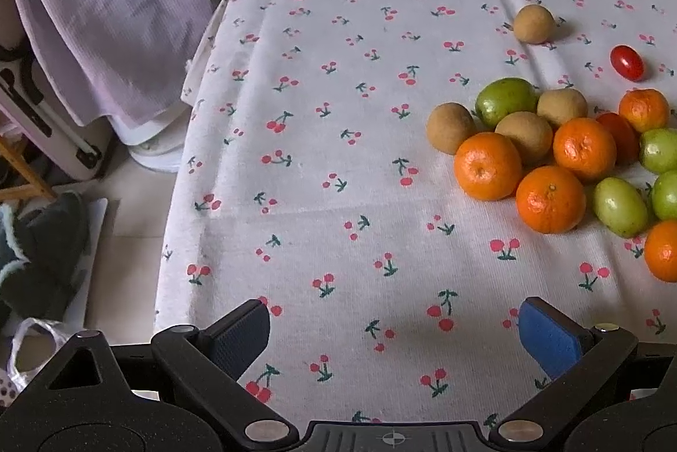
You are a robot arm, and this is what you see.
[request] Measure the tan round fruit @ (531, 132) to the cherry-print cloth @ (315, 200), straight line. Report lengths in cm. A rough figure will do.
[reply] 12 cm
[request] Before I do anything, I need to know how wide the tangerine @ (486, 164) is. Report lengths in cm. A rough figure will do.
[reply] 3 cm
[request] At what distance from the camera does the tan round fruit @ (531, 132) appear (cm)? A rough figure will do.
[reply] 21 cm
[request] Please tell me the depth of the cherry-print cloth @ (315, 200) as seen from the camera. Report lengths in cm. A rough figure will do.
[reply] 22 cm
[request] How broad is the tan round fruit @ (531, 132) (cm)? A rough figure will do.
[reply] 3 cm
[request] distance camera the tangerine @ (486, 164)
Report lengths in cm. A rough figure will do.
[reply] 20 cm
